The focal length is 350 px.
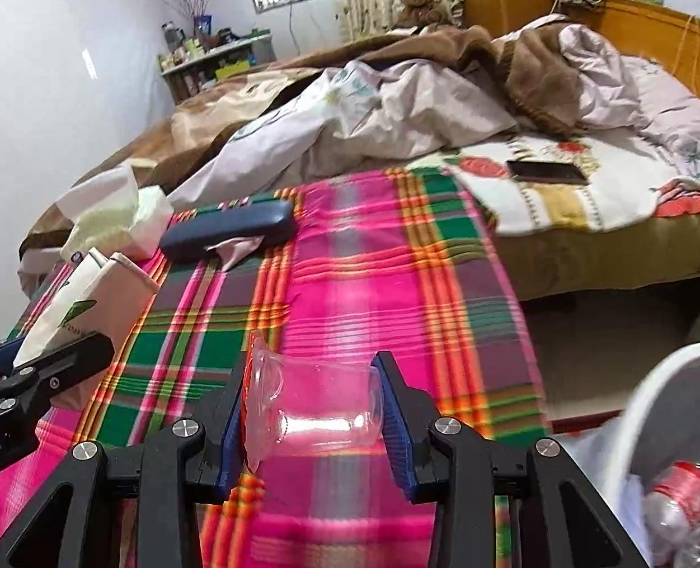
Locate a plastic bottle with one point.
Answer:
(682, 492)

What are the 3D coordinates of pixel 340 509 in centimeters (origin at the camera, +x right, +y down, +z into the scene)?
(-0.2, 11.6, 15.0)

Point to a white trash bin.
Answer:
(677, 443)

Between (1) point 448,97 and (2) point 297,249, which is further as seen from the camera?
(1) point 448,97

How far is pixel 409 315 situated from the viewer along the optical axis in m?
0.233

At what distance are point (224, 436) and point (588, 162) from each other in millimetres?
756

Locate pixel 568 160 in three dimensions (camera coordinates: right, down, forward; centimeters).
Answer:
(45.2, -24.3, 56.5)

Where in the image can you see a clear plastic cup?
[313, 409]

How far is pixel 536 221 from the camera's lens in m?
0.466

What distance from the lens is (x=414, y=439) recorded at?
0.248 ft

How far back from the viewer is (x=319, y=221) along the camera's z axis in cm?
33.1

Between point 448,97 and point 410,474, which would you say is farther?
point 448,97

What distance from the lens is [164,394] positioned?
216 millimetres

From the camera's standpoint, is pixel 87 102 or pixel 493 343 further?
pixel 87 102

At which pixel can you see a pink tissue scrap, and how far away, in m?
[235, 250], 0.304 m

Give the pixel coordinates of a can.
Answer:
[699,548]

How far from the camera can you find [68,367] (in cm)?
10.4

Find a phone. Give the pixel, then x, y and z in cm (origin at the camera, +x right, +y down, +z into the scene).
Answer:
(546, 171), at (36.8, -20.1, 53.9)

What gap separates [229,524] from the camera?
0.147 meters

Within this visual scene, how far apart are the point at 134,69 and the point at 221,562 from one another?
94.34 inches

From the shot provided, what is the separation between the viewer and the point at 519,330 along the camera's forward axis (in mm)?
210

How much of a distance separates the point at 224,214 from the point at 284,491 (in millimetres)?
263

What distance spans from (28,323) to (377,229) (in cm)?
45.8
